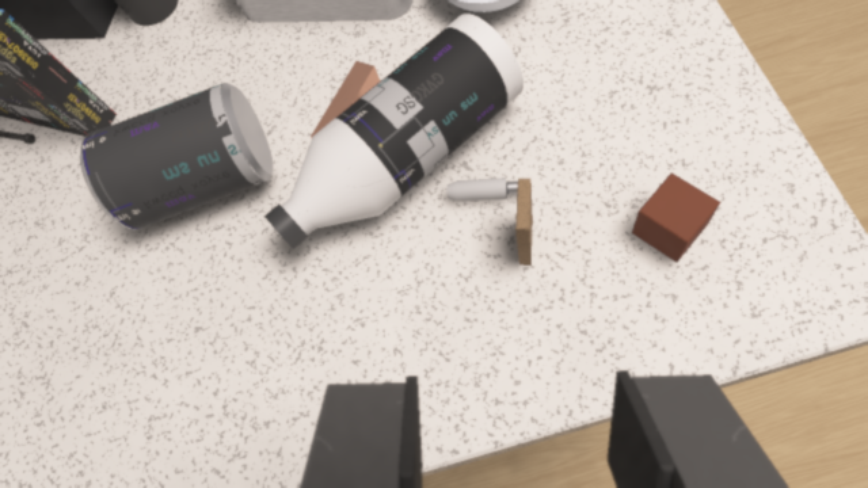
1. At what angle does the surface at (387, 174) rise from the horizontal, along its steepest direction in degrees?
61 degrees
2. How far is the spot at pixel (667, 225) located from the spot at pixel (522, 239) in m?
0.09 m
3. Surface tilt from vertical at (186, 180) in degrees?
24 degrees
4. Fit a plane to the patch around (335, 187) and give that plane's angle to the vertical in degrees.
45 degrees
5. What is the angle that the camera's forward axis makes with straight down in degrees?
25 degrees
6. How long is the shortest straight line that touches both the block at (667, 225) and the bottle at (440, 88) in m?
0.12 m
